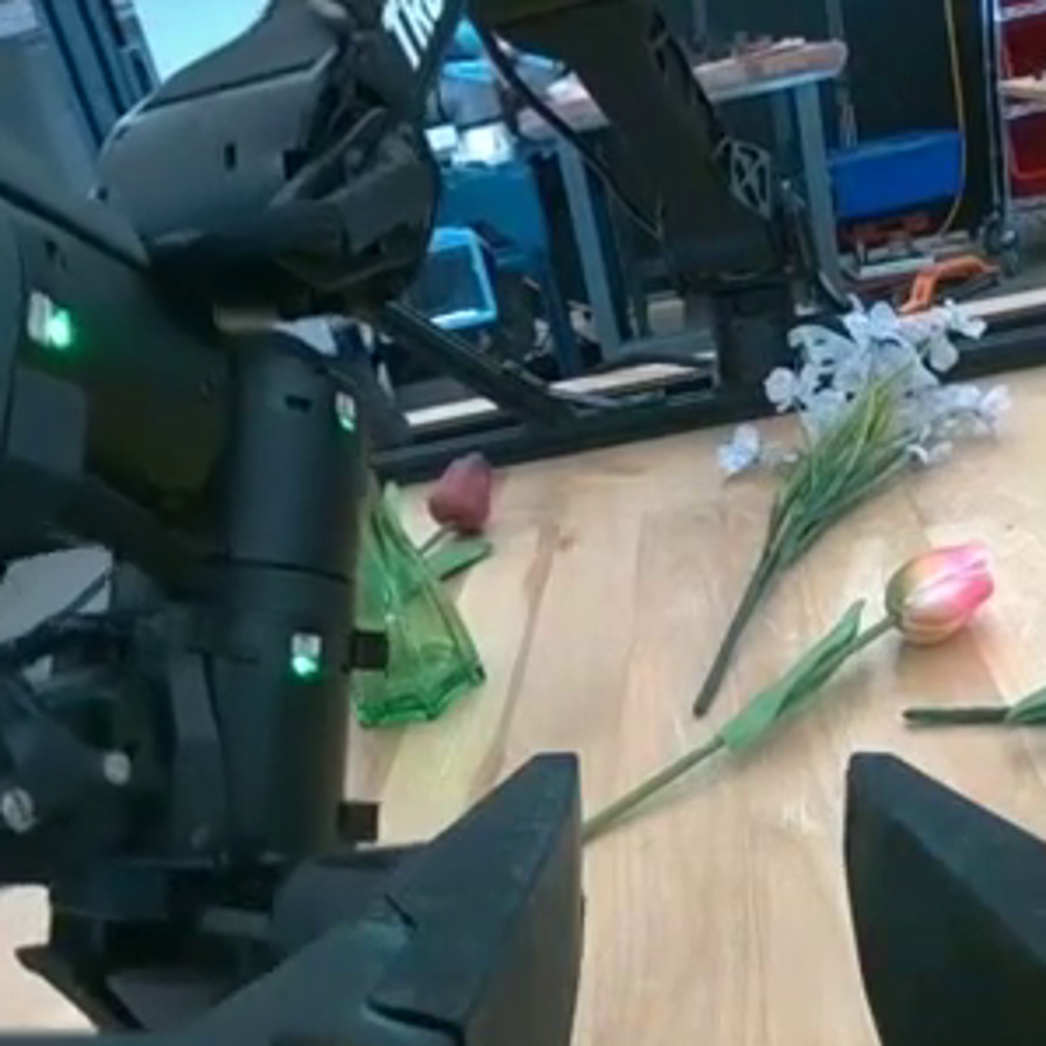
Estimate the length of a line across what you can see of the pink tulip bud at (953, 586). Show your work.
True span ≈ 4.3 cm
Edge pixels: (892, 617), (989, 568)
Span in pixels = √((989 - 892)² + (617 - 568)²) = 109 px
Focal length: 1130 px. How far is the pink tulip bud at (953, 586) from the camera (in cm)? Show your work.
Distance = focal length × true span / span in pixels = 1130 × 4.3 / 109 = 44.6 cm
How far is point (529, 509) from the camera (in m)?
0.684
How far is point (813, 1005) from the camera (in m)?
0.299
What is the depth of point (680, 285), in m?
0.700
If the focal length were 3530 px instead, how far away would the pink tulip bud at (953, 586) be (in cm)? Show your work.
Distance = focal length × true span / span in pixels = 3530 × 4.3 / 109 = 139.3 cm
